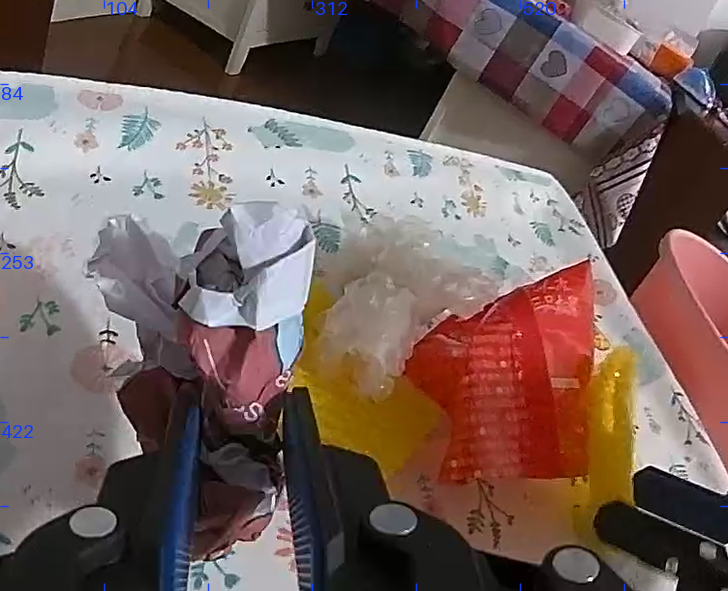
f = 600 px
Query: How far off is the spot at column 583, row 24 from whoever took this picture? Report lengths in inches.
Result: The camera is 44.9 inches from the spot at column 583, row 24.
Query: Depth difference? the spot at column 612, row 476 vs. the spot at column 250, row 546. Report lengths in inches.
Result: My estimate is 1.5 inches.
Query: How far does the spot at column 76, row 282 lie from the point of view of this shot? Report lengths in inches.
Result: Estimated at 7.9 inches.
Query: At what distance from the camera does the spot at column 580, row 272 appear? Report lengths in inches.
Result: Depth: 9.4 inches.
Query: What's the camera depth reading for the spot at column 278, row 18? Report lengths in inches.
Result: Roughly 55.7 inches from the viewpoint.
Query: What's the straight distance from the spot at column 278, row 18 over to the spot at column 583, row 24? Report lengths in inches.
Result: About 30.2 inches apart.
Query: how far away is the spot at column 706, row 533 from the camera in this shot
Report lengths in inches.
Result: 7.0 inches, roughly.
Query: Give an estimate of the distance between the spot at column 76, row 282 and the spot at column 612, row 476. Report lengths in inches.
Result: It comes to 8.4 inches.
